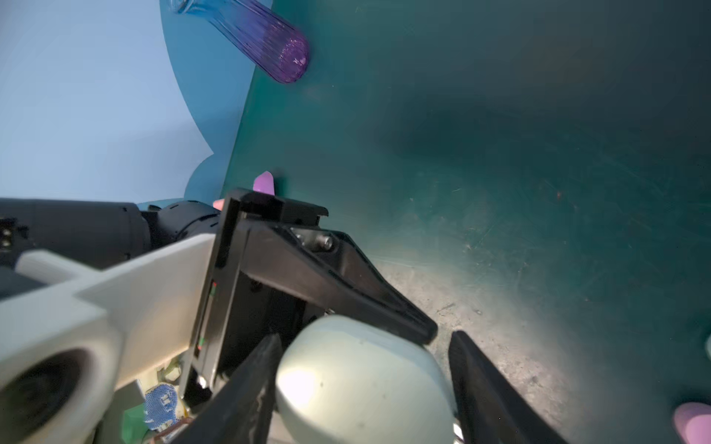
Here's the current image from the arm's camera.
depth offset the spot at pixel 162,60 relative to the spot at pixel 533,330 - 21.5 cm
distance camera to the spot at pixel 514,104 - 31.7 cm
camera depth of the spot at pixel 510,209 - 31.0 cm
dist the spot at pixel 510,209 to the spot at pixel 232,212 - 31.6 cm
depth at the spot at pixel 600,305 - 26.1 cm
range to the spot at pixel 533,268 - 29.3 cm
